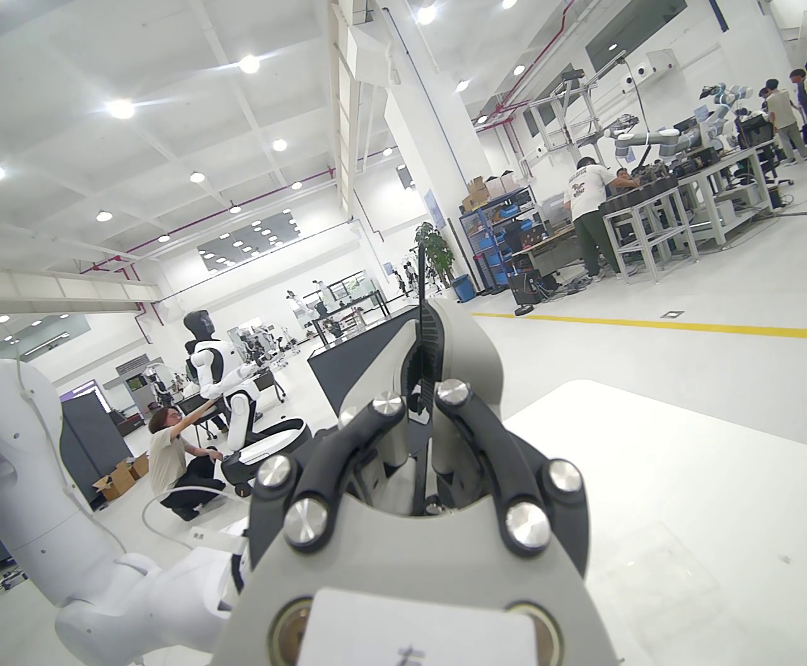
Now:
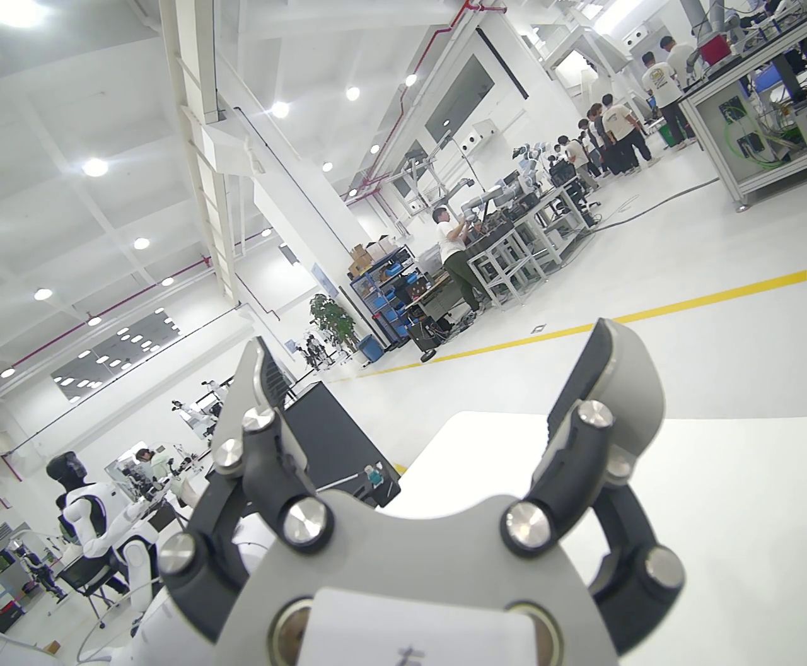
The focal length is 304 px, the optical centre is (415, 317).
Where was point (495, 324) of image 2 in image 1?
[614, 296]
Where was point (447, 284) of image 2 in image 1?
[567, 238]
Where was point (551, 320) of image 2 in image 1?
[691, 309]
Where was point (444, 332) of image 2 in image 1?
[549, 290]
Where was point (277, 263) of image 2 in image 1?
[392, 185]
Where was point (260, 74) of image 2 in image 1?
out of view
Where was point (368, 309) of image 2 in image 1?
[471, 248]
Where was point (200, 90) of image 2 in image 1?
out of view
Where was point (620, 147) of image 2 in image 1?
out of view
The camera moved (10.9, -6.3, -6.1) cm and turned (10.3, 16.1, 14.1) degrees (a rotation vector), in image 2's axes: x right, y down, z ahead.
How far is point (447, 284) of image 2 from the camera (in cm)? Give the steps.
Same point in image 1: (567, 238)
Lens distortion: small
With the camera's turn undone = (567, 238) rotated by (-10.3, -16.1, -14.1) degrees = (454, 278)
Disparity in x = 454 - 447 = 7 px, too small to triangulate
Estimated depth: about 461.6 cm
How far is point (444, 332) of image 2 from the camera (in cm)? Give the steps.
Same point in image 1: (549, 290)
Lens distortion: small
With the camera's turn undone = (549, 290) rotated by (-10.3, -16.1, -14.1) degrees = (453, 325)
Disparity in x = 453 - 444 = 9 px, too small to triangulate
Estimated depth: about 434.2 cm
